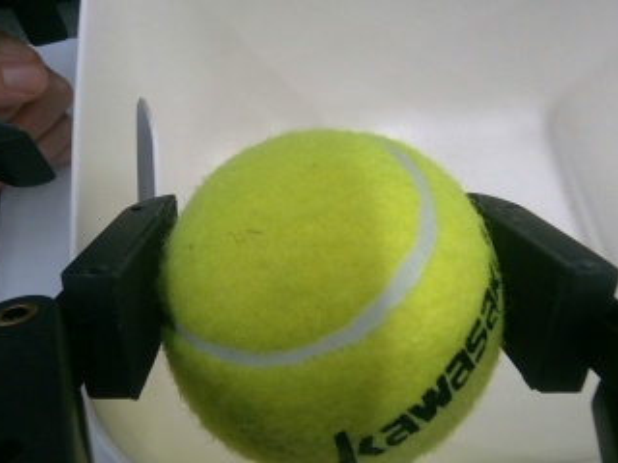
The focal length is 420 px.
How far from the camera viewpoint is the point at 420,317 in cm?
6.7

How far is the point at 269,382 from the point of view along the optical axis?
0.067 metres

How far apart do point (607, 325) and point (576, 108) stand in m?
0.237

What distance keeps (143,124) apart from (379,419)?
0.447 feet

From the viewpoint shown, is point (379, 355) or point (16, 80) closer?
point (379, 355)

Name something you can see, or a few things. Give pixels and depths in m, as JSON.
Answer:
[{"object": "white plastic bin", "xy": [344, 66], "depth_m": 0.225}, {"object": "yellow-green tennis ball", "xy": [315, 290], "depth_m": 0.067}]

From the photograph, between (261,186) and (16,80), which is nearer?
(261,186)

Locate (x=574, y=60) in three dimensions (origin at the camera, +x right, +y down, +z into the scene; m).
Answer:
(0.149, -0.096, 0.243)

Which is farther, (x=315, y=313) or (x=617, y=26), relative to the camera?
(x=617, y=26)

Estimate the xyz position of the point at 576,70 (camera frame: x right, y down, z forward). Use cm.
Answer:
(15.3, -9.3, 24.8)

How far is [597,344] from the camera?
7.5cm

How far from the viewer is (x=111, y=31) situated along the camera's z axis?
12.7cm

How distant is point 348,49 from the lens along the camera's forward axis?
214mm

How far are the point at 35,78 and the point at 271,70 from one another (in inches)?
4.35

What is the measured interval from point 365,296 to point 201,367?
1.26 inches

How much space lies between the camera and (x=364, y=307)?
66 millimetres

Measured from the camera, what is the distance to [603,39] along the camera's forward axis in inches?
8.99

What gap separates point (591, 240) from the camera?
25.4 centimetres
